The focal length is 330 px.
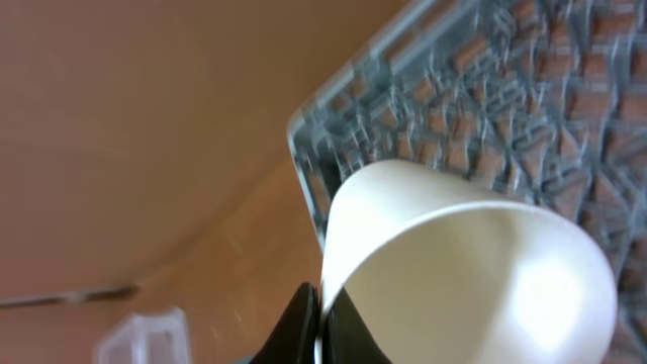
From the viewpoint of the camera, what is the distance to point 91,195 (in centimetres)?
56.9

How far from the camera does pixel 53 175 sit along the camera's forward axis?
1.643 ft

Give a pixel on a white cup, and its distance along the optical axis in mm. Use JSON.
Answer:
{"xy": [465, 264], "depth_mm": 140}

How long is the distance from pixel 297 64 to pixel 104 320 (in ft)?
3.656

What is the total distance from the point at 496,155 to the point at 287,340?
37.0 cm

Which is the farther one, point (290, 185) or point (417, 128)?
point (290, 185)

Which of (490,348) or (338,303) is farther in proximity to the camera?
(490,348)

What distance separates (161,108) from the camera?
17.85 inches

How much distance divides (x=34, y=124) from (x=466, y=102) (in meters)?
0.544

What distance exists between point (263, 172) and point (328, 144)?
0.667ft

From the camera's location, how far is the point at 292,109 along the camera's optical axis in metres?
0.532

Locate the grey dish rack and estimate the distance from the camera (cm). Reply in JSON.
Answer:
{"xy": [425, 111], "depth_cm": 43.5}

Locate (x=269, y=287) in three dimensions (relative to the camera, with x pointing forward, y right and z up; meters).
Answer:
(0.610, -0.095, -0.199)

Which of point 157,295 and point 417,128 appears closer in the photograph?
point 417,128

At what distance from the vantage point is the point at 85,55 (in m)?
0.359

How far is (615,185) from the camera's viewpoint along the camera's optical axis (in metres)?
0.290

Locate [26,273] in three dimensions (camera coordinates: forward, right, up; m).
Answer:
(0.744, -0.673, -0.212)

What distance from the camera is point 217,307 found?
71.8cm

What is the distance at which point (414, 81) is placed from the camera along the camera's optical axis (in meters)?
0.442
